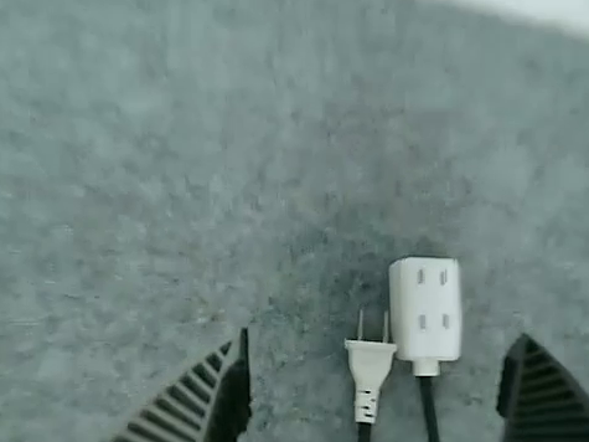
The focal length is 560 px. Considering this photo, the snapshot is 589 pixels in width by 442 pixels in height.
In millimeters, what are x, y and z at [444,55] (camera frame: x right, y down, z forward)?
(93, -102, 351)

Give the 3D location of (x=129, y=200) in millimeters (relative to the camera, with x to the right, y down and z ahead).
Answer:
(-81, -10, 278)

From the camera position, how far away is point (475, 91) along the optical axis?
34.6 centimetres

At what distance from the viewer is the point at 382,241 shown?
0.298 m

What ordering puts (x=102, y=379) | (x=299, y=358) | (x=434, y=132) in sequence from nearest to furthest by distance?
(x=102, y=379), (x=299, y=358), (x=434, y=132)

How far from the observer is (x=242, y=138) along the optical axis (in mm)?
302

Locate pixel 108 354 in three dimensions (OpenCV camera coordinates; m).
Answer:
(-0.084, 0.060, 0.252)

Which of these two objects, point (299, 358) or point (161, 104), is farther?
point (161, 104)

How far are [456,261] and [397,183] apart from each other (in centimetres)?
5.4

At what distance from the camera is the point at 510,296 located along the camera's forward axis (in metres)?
0.302

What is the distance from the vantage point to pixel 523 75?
1.176 ft

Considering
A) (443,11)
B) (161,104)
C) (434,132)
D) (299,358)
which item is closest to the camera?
(299,358)

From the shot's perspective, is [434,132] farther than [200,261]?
Yes

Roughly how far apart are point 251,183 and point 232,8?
0.110m

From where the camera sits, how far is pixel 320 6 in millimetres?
344

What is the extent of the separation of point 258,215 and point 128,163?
7.0 cm

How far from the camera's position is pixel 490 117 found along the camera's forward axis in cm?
34.1

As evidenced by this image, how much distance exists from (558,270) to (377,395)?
131mm

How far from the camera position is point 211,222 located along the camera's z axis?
0.282 metres

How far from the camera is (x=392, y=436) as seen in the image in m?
0.264

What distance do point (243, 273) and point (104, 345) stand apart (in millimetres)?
72

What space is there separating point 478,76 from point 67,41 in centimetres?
23.8

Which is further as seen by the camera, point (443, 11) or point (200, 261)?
point (443, 11)
